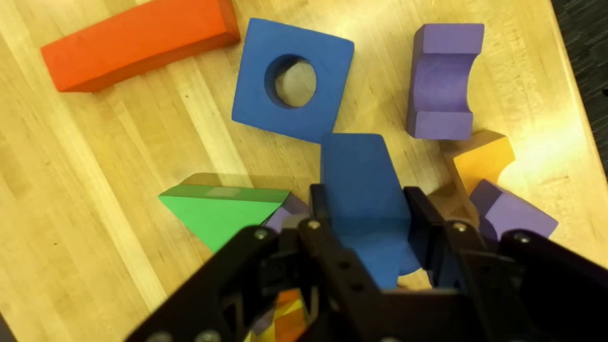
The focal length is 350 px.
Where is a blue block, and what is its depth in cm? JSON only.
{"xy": [279, 44], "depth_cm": 24.2}
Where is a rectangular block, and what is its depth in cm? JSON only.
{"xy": [167, 30], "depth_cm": 25.2}
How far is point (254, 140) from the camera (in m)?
0.297
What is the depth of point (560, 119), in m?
0.259
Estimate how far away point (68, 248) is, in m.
0.349
